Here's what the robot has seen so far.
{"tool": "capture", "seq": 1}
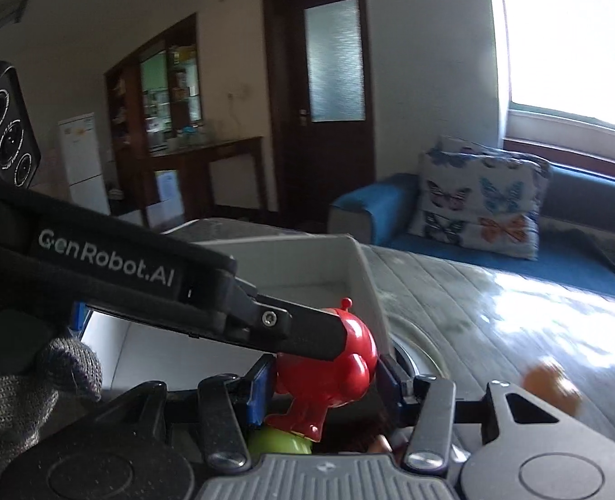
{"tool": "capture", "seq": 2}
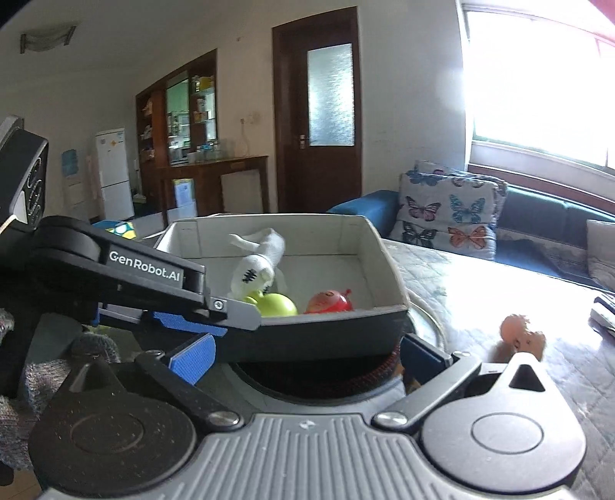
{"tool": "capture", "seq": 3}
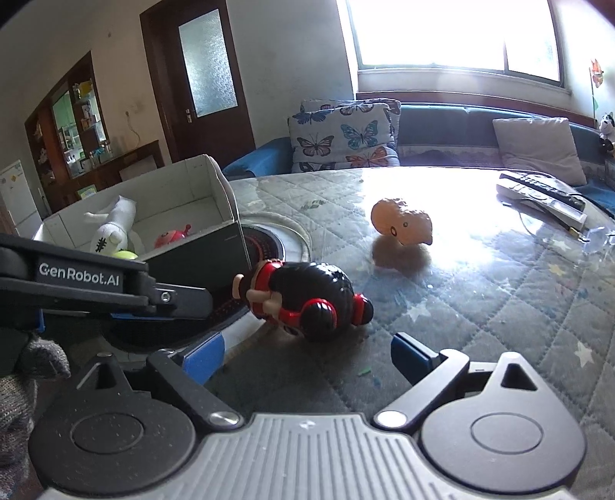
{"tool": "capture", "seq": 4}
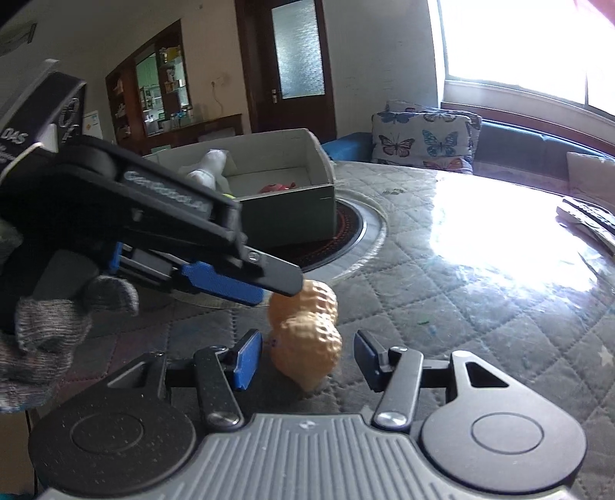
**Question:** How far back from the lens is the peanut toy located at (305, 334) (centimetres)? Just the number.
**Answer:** 13

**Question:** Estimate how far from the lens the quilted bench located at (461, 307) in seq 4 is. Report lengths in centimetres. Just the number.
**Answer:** 20

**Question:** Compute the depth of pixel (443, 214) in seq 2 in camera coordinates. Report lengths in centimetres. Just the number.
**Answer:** 145

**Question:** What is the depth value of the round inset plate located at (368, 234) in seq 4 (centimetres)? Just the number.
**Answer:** 33

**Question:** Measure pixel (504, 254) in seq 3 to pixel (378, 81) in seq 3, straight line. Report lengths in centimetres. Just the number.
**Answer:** 237

